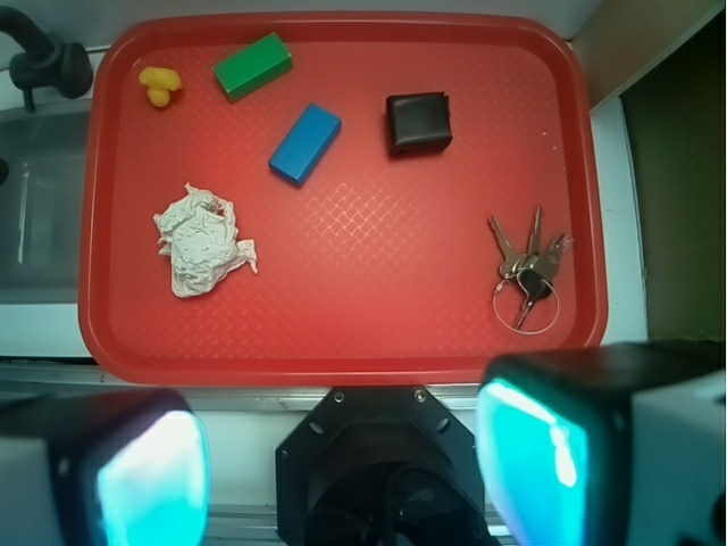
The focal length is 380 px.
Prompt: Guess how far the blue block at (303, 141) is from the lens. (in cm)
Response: 28.9

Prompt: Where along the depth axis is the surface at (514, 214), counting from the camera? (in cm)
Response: 30.3

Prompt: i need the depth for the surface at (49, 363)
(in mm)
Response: 289

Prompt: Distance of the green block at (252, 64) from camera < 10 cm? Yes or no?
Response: No.

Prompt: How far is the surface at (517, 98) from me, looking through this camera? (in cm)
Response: 31.1

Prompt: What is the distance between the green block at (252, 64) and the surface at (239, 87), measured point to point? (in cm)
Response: 2.2

